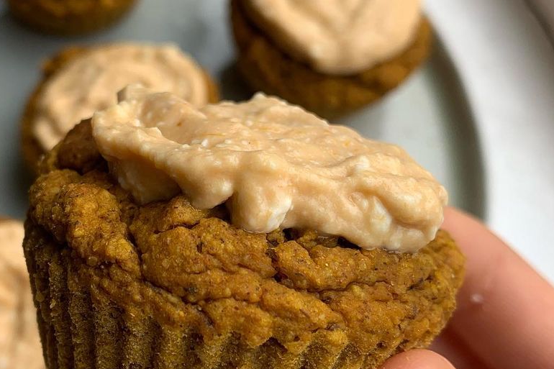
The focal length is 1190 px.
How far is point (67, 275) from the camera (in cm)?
16.0
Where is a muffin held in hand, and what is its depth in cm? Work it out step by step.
Location: (231, 274)
Edges: (29, 270), (460, 274)
Size in pixels = √((460 − 29)² + (274 − 270)²) = 431 px
Actual size ≈ 5.8 cm
Distance = focal length × actual size / size in pixels = 1190 × 5.8 / 431 = 16.0 cm
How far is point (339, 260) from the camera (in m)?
0.158
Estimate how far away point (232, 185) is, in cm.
15.3
